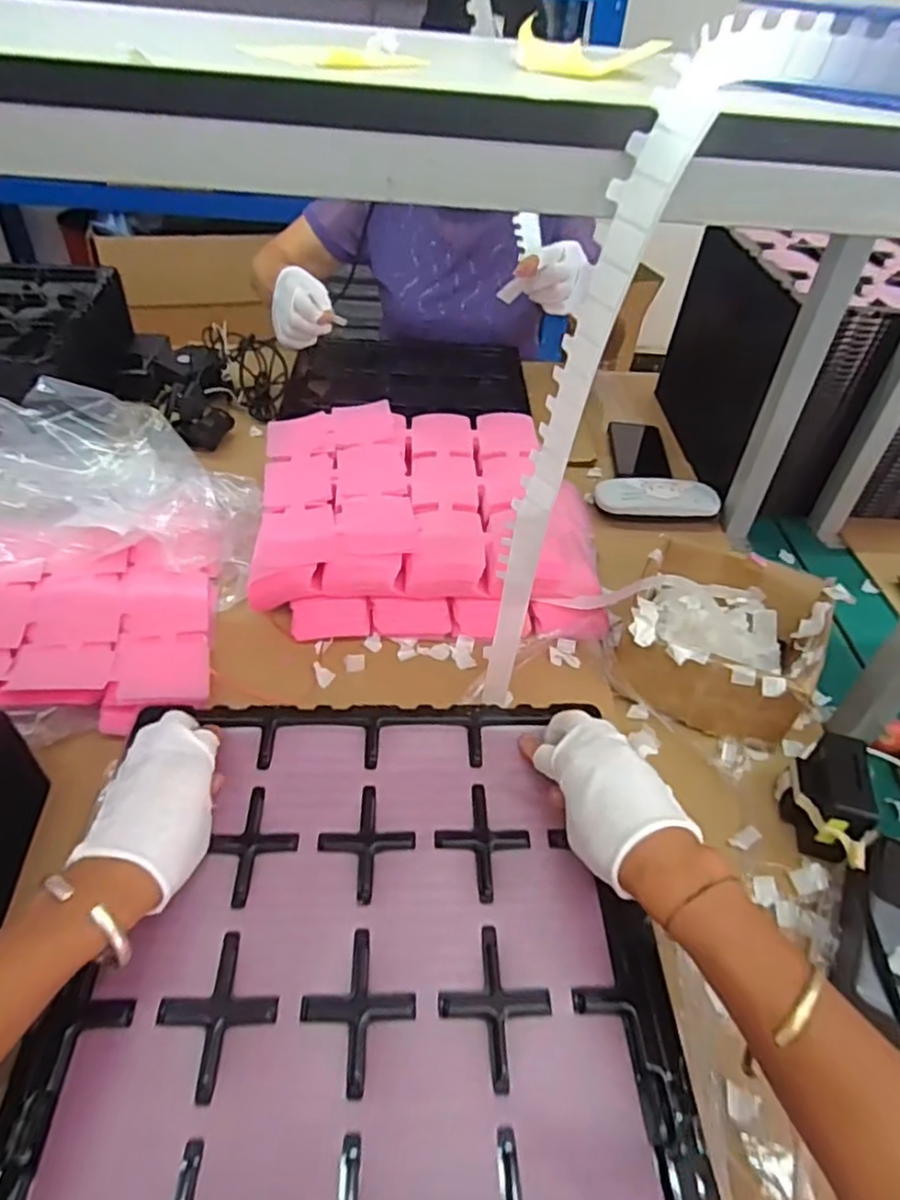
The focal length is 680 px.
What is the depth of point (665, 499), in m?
0.855
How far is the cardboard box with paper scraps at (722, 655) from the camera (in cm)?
65.5
